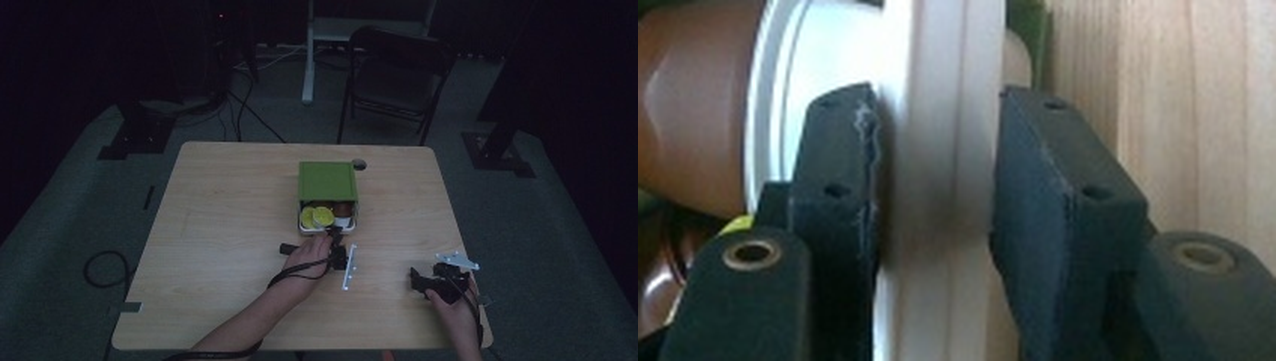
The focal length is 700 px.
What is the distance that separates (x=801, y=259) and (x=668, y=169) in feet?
0.167

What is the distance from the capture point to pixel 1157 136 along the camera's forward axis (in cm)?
14.3

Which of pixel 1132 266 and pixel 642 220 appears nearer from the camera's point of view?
pixel 1132 266

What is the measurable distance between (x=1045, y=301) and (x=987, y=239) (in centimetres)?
1.7

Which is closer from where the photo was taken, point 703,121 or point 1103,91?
point 703,121

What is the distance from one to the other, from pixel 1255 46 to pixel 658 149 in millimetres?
103

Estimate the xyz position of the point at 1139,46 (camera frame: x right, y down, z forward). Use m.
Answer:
(0.037, -0.028, 0.147)

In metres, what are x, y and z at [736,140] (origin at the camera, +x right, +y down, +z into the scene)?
(-0.032, -0.006, 0.098)

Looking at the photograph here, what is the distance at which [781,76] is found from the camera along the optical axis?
0.099 m

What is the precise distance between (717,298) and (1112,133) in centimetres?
10.6

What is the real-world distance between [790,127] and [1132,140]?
0.251 ft

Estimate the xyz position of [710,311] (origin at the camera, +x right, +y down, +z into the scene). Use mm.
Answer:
(-22, 12, 62)

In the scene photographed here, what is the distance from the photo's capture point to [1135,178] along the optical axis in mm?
147

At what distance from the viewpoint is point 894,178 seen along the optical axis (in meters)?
0.086

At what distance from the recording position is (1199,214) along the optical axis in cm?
13.5

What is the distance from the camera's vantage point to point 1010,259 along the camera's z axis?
0.298ft

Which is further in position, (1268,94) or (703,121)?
(1268,94)

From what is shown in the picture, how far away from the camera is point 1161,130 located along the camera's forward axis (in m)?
0.142

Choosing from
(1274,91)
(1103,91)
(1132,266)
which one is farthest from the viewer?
(1103,91)

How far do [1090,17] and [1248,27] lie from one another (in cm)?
3.9

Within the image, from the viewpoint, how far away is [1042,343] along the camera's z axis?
8.2 cm

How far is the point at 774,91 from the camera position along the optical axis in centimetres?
9.9

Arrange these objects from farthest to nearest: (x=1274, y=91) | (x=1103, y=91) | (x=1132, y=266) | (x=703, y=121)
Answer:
(x=1103, y=91), (x=1274, y=91), (x=703, y=121), (x=1132, y=266)
